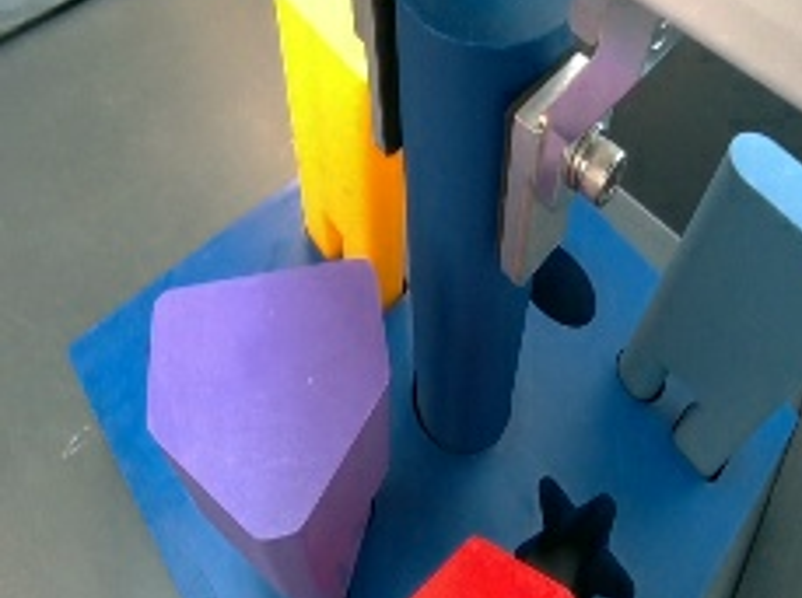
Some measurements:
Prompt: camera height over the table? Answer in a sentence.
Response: The lens's height over the table is 262 millimeters.

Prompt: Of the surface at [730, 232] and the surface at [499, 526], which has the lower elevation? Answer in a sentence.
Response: The one that's lower is the surface at [499, 526].

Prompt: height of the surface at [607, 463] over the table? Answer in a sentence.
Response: Relative to the table, the height of the surface at [607, 463] is 49 millimeters.

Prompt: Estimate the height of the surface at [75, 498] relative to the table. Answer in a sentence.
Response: The surface at [75, 498] is 0 millimeters above the table.

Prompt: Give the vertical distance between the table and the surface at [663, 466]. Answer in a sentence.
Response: The surface at [663, 466] is 48 millimeters above the table.

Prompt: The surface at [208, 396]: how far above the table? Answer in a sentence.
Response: The surface at [208, 396] is 151 millimeters above the table.

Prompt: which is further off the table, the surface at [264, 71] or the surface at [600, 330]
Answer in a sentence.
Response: The one that's higher is the surface at [600, 330].

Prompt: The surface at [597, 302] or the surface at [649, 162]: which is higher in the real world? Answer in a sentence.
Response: Of the surface at [597, 302] and the surface at [649, 162], the surface at [597, 302] is higher.

